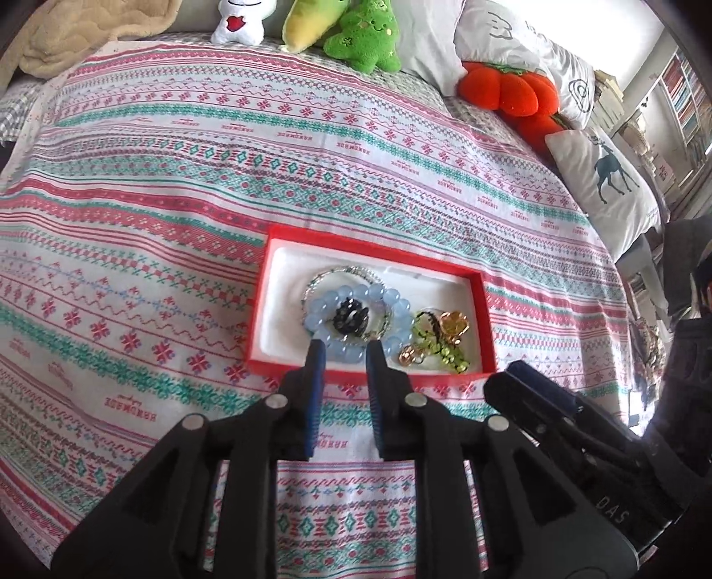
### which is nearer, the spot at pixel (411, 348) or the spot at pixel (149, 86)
The spot at pixel (411, 348).

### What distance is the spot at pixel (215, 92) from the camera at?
10 inches.

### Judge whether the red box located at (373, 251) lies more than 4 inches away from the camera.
Yes.

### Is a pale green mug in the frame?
No.

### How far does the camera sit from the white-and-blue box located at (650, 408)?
Can't see any white-and-blue box.

